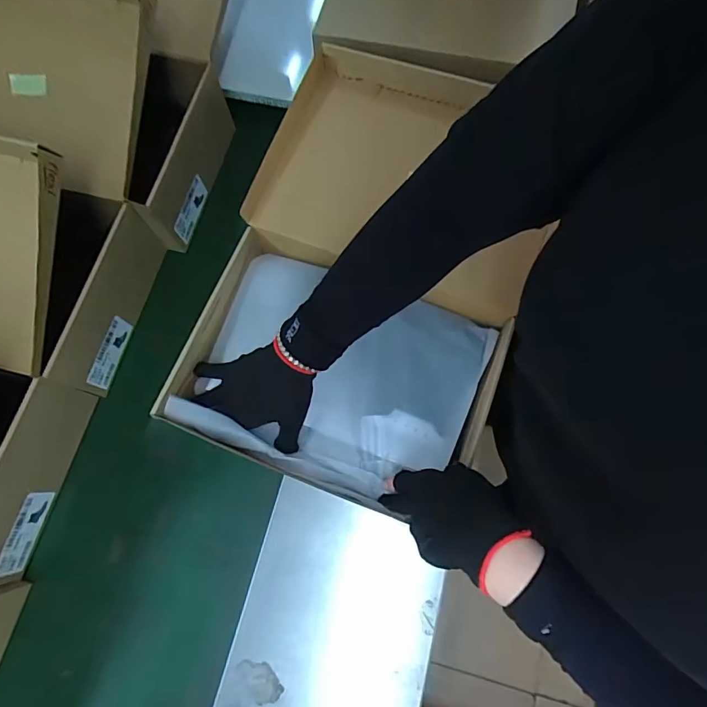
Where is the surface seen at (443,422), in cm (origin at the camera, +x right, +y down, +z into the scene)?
(10.3, 7.9, 50.5)

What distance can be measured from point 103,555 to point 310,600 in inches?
11.56

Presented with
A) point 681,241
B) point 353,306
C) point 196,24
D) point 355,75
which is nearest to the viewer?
point 681,241

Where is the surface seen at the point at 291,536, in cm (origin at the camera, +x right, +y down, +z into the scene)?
(-7.9, 23.2, 56.2)

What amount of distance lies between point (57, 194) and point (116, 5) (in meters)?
0.31

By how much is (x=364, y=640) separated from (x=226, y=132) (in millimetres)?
822

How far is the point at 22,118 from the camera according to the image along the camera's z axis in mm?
649

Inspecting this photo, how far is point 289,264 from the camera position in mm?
567

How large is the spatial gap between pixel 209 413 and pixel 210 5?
1073 millimetres

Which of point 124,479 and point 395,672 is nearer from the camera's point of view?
point 395,672

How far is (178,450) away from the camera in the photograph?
64.3cm

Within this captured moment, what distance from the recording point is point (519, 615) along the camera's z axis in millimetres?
314

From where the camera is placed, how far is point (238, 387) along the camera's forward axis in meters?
0.51

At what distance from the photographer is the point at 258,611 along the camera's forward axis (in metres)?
0.54

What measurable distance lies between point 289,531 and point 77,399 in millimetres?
364

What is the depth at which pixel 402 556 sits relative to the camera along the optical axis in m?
0.55

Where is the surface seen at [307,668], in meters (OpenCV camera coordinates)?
(-0.054, 0.372, 0.524)

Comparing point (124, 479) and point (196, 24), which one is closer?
point (124, 479)

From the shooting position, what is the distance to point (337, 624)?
539mm

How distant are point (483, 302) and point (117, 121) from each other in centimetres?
59.7

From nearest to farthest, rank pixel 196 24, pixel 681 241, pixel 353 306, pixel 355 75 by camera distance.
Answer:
pixel 681 241, pixel 353 306, pixel 355 75, pixel 196 24

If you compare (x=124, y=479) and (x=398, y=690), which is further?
(x=124, y=479)

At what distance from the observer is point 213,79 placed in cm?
70.4
